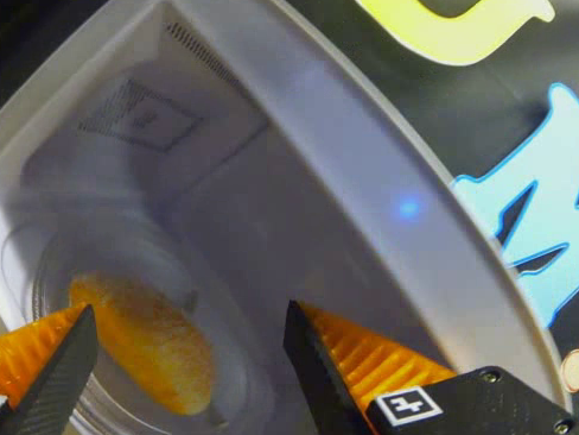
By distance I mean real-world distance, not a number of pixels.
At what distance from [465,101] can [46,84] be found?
1.728 feet

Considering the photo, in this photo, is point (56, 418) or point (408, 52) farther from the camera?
point (408, 52)

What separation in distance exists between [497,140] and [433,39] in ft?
0.614

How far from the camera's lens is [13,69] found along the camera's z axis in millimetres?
106

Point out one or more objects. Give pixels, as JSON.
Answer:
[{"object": "round sugared bun", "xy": [144, 341]}, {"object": "white microwave", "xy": [343, 159]}]

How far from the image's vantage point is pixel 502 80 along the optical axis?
48.0cm

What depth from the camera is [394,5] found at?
47.8 cm

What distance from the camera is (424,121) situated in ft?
1.635

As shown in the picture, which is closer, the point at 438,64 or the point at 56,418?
the point at 56,418

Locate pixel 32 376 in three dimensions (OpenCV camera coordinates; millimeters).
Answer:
(-69, 57, 85)

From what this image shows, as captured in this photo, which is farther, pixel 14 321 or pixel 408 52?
pixel 408 52

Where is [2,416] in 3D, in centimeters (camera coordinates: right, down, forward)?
(-6.1, 5.9, 6.1)

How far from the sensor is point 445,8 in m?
0.477

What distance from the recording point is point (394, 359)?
117 mm

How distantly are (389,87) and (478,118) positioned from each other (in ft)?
0.468

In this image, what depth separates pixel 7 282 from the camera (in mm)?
142

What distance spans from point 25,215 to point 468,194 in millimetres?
511

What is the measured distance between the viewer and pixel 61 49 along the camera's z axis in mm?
113
